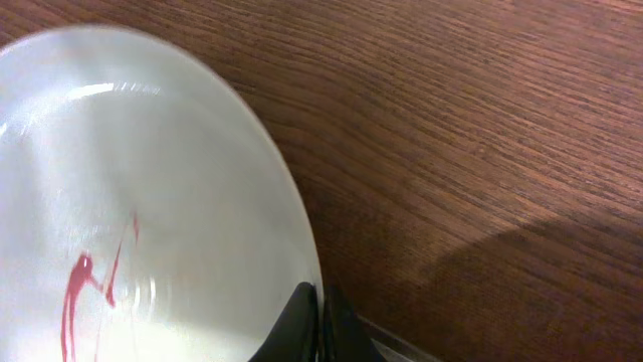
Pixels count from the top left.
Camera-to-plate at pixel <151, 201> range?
13.5cm
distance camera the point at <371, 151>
13.1cm
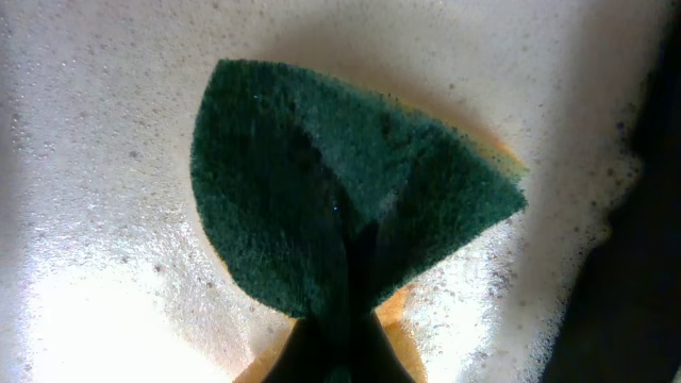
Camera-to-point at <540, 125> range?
9.5cm
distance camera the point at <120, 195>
9.8cm
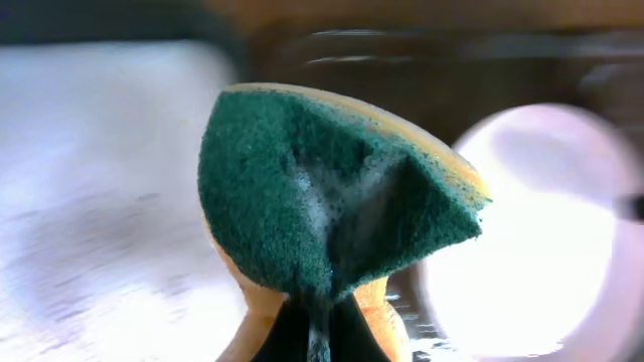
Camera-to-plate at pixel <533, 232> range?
23.7cm
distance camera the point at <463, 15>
23.2cm
